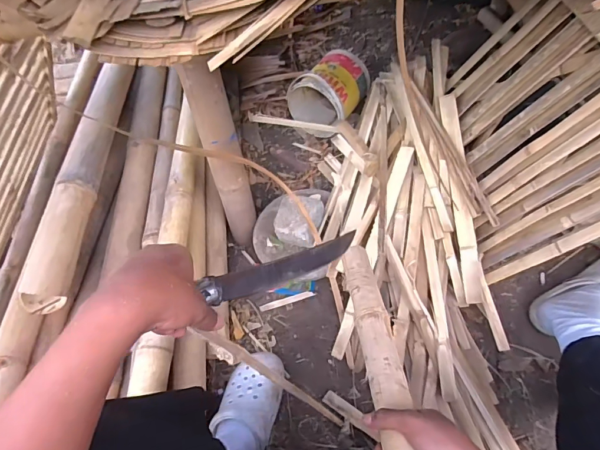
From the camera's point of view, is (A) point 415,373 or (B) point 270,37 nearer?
(A) point 415,373

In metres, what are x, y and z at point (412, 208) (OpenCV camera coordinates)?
(0.251, -0.037, 0.886)

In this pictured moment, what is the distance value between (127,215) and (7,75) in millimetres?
345

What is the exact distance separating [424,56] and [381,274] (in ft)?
2.049

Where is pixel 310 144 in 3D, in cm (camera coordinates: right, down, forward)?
(3.0, -23.7, 116.9)

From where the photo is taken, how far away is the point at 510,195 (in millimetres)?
799

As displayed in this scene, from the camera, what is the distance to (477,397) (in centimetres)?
75.5

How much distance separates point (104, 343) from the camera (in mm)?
280

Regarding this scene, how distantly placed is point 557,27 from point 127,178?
962 millimetres

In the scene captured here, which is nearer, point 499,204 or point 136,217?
point 499,204

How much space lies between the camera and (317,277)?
0.909 metres

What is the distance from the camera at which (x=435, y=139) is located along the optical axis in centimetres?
91.4

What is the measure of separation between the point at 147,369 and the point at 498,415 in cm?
64.4

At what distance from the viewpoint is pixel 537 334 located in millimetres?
824

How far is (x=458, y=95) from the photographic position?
0.947 m

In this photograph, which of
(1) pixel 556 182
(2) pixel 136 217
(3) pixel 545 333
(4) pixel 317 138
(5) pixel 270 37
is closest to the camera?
(1) pixel 556 182

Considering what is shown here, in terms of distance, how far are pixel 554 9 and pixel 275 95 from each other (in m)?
0.772

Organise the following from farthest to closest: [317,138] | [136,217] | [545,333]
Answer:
[317,138]
[136,217]
[545,333]

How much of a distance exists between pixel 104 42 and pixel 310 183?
0.727m

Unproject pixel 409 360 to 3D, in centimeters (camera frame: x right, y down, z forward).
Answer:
(21.9, 27.1, 80.0)

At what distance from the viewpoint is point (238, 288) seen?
459mm

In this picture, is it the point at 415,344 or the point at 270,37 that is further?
the point at 270,37

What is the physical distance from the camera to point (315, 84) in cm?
105.7
